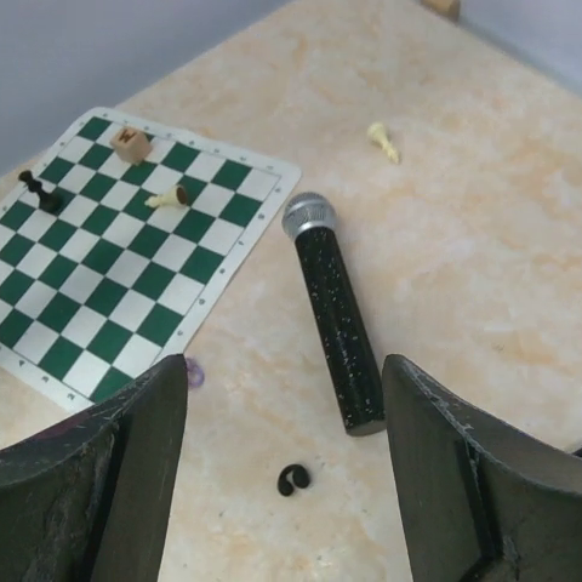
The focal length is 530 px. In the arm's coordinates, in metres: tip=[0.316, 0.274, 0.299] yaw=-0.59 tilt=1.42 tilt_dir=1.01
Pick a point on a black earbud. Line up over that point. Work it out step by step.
Black earbud: at (294, 473)
Where the gripper would land: (359, 519)
Gap right in the picture ≈ -0.049 m
Gap up in the picture ≈ 0.033 m
Picture right, in the arm's axes = (cos(yaw), sin(yaw)) = (cos(-0.59), sin(-0.59)) = (0.831, -0.556)
Picture up, in the arm's axes = (-sin(yaw), cos(yaw)) = (0.556, 0.831)
Move = gap right × picture right + gap up × picture up = -0.049 × (0.831, -0.556) + 0.033 × (0.556, 0.831) = (-0.022, 0.055) m
New position = tip + move = (0.316, 0.274) + (-0.022, 0.055) = (0.294, 0.329) m
Distance to move = √((-0.022)² + 0.055²) = 0.059 m
Lined up already (within 0.02 m)? 0.059 ≥ 0.02, so no
